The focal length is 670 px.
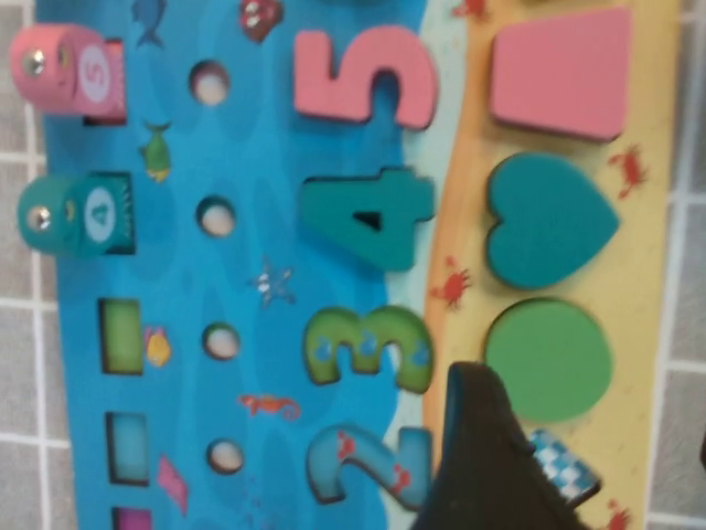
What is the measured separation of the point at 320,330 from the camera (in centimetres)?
20.6

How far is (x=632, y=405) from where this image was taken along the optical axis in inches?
7.66

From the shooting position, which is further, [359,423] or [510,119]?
[359,423]

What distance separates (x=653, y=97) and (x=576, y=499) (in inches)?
4.62

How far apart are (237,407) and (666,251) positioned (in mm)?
137

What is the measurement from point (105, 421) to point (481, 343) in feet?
0.416

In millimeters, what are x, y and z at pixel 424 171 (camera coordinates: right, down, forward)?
(20, -29, 193)

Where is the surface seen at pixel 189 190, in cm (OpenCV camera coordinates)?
(-5.1, -2.5, 20.7)

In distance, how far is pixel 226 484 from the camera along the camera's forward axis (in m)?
0.221

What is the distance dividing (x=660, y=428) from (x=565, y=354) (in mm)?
40

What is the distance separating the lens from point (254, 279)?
208 mm

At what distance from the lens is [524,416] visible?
0.193 m

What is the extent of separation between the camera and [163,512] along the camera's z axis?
22.7cm

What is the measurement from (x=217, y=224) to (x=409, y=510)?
108 millimetres

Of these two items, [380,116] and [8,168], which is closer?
[380,116]

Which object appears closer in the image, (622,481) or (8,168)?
(622,481)

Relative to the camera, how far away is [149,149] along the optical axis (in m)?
0.208

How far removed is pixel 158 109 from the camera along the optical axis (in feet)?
0.674

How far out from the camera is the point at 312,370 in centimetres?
20.9

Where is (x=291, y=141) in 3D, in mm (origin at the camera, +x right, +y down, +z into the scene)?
(-19, -39, 199)

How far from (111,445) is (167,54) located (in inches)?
5.04
